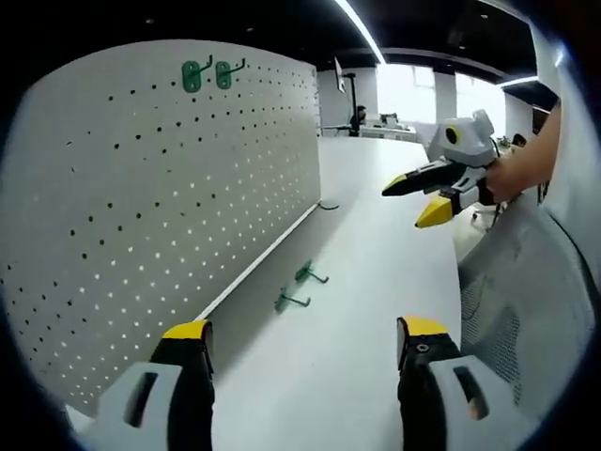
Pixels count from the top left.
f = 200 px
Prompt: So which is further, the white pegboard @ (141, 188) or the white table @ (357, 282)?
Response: The white table is farther.

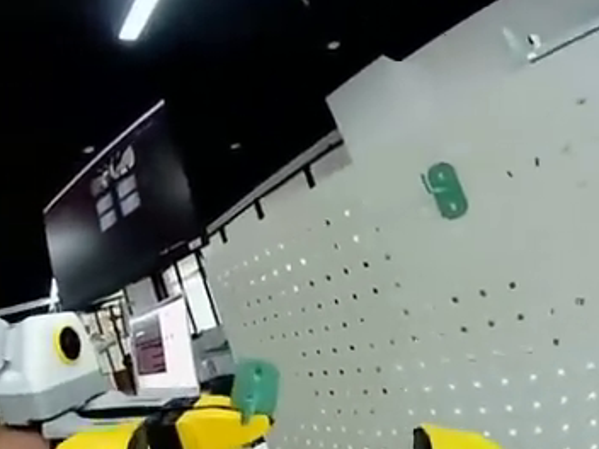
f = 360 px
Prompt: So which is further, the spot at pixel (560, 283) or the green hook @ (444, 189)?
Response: The green hook @ (444, 189) is farther.

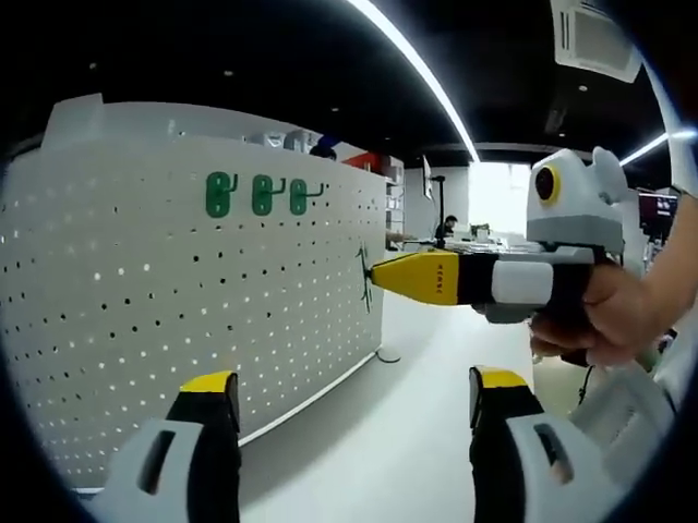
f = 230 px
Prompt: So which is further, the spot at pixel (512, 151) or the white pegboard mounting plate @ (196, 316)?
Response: The spot at pixel (512, 151) is farther.

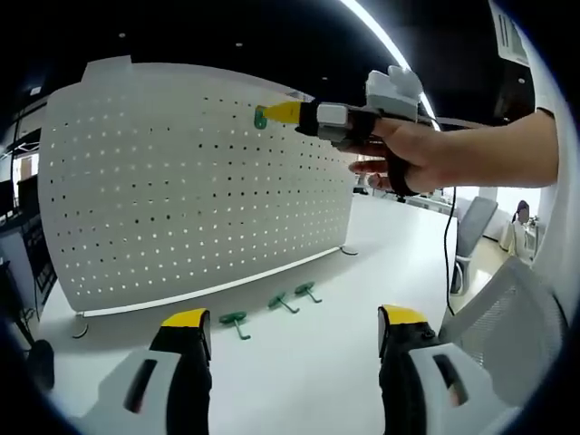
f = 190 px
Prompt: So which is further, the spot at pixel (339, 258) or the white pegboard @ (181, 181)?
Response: The spot at pixel (339, 258) is farther.

